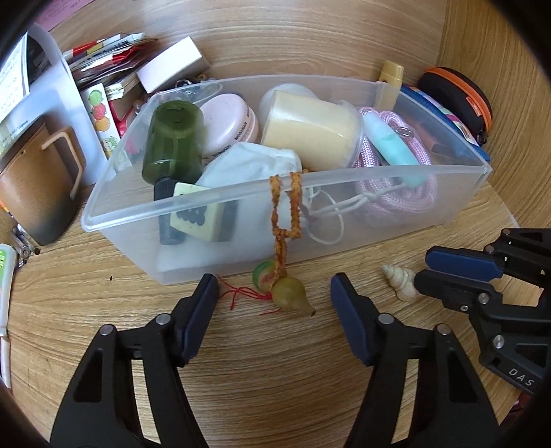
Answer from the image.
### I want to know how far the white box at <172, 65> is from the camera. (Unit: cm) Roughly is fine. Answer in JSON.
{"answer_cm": 16}

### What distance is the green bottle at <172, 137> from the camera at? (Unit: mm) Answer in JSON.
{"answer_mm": 115}

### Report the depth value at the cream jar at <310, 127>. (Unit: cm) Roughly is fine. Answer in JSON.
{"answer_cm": 13}

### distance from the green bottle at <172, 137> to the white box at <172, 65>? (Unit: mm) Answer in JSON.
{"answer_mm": 128}

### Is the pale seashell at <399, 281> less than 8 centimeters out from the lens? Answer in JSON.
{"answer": false}

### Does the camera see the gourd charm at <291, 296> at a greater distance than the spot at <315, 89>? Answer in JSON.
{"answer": false}

